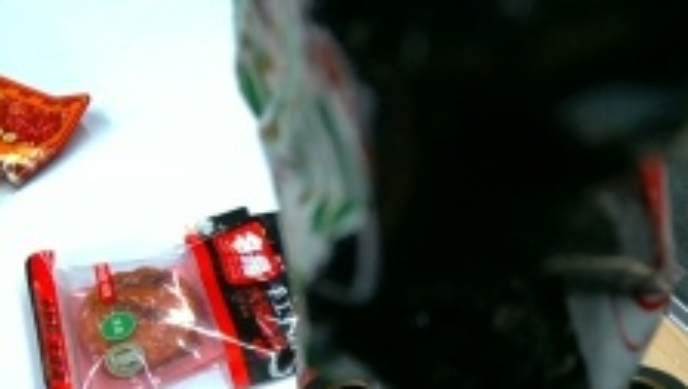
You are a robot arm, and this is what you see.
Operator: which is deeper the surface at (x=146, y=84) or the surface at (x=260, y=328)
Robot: The surface at (x=146, y=84)
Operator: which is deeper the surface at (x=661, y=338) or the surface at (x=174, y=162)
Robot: The surface at (x=174, y=162)
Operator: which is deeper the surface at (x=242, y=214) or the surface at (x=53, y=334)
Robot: The surface at (x=242, y=214)
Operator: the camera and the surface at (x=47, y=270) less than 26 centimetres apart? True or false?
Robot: False
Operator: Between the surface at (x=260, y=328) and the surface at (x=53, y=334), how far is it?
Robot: 10.5 centimetres
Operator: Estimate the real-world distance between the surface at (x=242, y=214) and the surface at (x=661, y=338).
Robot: 27.3 centimetres
